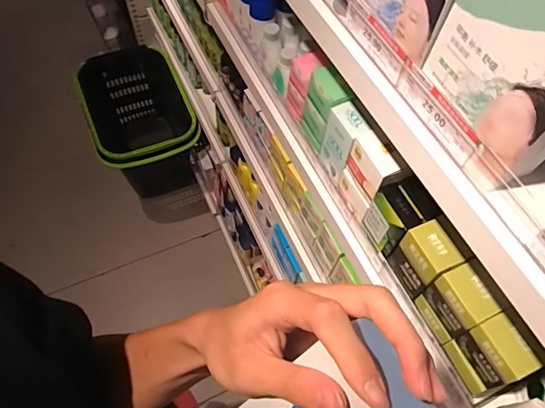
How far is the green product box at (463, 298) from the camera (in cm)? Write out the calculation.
Edge pixels: (424, 318), (491, 280)
Real size ~ 9.3 cm
Size in pixels = sqrt((491 - 424)**2 + (318 - 280)**2) = 77 px
Focal length ~ 430 px
Distance from the camera = focal length * real size / size in pixels = 430 * 9.3 / 77 = 51.9 cm
